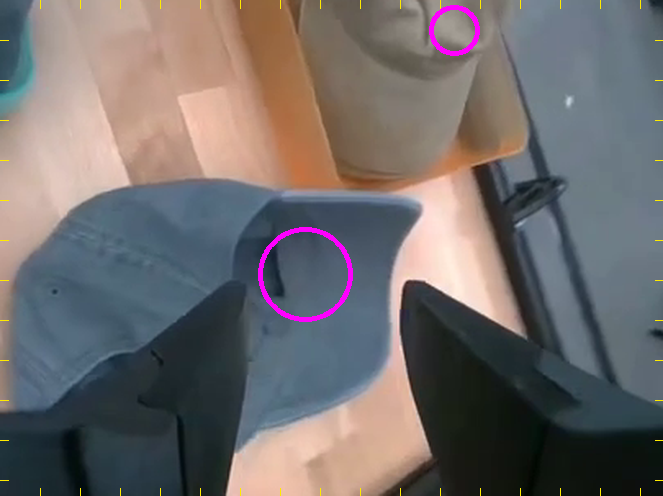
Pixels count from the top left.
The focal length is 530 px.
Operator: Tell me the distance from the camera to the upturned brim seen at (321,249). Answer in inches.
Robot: 14.0 in.
